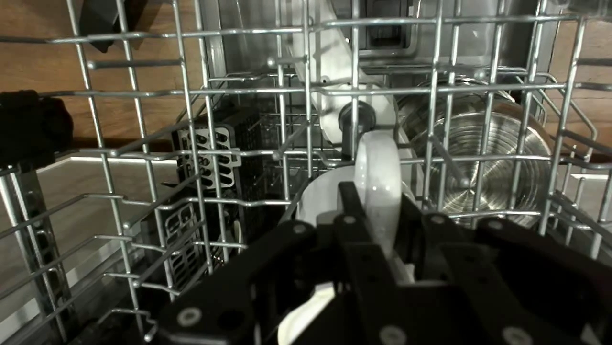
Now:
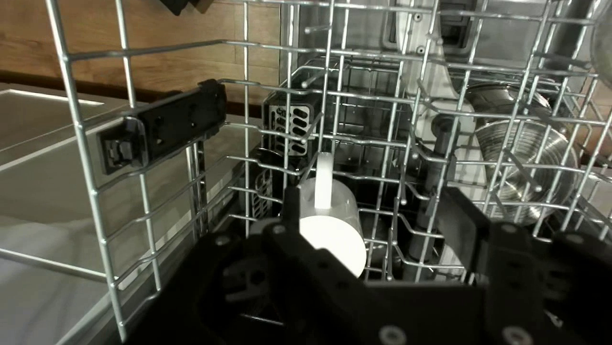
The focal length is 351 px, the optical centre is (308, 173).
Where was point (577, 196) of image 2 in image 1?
[548, 195]
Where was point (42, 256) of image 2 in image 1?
out of view
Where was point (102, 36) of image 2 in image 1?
[33, 86]
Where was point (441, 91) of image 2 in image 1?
[341, 73]
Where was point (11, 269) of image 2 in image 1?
out of view
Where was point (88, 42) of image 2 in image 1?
hidden
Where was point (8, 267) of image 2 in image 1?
out of view
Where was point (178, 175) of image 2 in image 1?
[80, 227]
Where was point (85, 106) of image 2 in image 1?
hidden
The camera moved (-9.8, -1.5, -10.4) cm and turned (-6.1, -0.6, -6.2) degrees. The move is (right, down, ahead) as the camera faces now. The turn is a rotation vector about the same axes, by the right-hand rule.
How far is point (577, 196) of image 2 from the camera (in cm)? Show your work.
Same point in image 1: (548, 195)
Lens distortion: small
Corrected for the turn = (548, 195) rotated by (6.1, 0.6, 6.2) degrees = (550, 184)
Disparity in x = 550 - 577 = -27 px
Pixels from centre = 550 - 308 = 242 px
Depth = (focal length × move right - pixels from centre × move ahead) / disparity = (351 × (-9.8) - 242 × (-10.4)) / (-27) = (-3439.8 - (-2516.8)) / (-27) = -923 / (-27) = 34.2 cm
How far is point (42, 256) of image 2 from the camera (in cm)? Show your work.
Same point in image 1: out of view, so can't triangulate
Depth ≈ 40.6 cm
